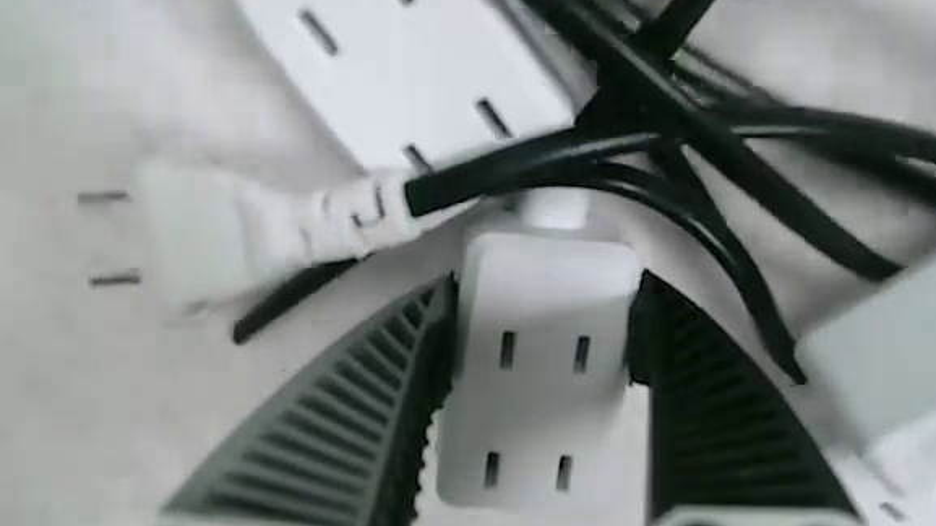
Operator: How wide do my fingers need to spread to hold the white outlet socket? Answer in a sentence.
Robot: It's about 28mm across.
Operator: What distance separates the white outlet socket from the camera? Answer in a sentence.
Robot: It's roughly 123mm from the lens.
